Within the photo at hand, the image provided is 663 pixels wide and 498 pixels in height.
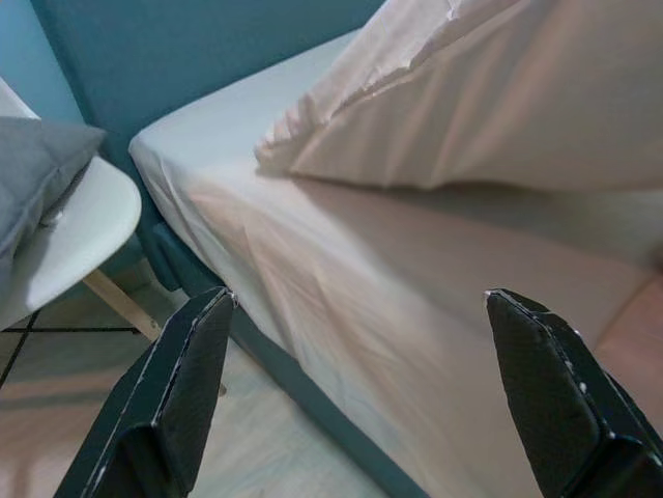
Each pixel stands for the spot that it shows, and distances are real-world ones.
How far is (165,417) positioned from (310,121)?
387 millimetres

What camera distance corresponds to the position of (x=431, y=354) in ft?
1.04

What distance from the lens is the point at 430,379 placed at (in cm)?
32.3

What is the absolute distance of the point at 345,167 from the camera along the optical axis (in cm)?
42.3

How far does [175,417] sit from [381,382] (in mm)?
325

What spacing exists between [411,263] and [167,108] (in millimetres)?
629

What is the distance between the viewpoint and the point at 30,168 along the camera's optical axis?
0.47 m

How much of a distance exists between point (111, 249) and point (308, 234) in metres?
0.23

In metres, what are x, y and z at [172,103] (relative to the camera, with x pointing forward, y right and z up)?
(0.782, -0.304, 0.267)

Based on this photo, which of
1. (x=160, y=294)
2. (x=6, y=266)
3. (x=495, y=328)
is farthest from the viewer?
(x=160, y=294)

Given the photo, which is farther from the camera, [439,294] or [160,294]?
[160,294]

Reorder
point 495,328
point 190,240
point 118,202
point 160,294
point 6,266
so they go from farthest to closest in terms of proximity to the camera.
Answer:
point 160,294, point 190,240, point 118,202, point 6,266, point 495,328

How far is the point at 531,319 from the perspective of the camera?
0.09 metres

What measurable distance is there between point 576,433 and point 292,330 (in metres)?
0.42

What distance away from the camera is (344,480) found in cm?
63.9

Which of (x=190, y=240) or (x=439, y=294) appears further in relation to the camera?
(x=190, y=240)

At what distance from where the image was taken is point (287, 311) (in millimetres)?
471

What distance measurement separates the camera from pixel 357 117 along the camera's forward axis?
1.164 ft

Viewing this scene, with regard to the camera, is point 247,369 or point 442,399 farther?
point 247,369

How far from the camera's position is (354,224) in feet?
1.33

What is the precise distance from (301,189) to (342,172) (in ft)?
0.20

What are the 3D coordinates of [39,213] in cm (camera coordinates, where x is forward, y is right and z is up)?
(47.2, -33.2, 3.9)

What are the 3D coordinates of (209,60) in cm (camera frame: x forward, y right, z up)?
(79.4, -23.9, 35.0)
